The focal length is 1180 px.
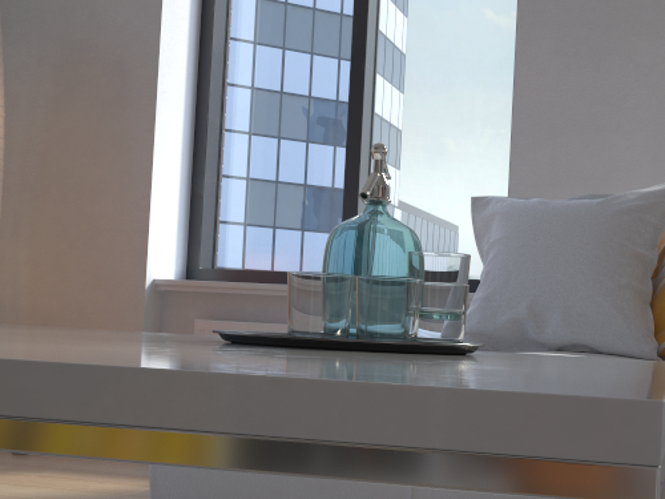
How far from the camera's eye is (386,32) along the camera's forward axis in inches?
181

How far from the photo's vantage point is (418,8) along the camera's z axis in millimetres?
4555

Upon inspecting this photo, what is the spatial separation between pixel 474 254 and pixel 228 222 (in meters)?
1.00

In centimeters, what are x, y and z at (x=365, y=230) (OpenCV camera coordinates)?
(4, -2, 147)

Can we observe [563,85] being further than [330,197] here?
No

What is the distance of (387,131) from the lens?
14.9 feet

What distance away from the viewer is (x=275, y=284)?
14.8ft

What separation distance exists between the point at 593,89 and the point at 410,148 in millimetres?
875

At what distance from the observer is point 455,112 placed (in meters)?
4.48

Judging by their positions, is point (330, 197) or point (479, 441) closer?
point (479, 441)

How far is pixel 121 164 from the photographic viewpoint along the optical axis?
4.36m

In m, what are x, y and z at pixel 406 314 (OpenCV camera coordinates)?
(0.08, 0.07, 1.32)

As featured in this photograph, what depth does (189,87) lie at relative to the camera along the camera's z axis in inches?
181

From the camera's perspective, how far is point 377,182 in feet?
4.95

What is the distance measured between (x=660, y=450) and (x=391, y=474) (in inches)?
5.4

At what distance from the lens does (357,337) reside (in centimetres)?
134

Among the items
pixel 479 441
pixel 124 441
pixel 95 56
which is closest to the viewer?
pixel 479 441

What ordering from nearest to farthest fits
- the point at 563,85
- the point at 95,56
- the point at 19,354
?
the point at 19,354 → the point at 563,85 → the point at 95,56

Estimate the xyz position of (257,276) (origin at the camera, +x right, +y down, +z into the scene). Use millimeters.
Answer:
(-285, 103, 4533)

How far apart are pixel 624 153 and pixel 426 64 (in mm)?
1004

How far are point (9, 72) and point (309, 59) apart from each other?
1.13 meters

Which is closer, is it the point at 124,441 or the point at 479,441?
the point at 479,441

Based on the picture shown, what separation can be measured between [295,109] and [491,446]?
4.13 m
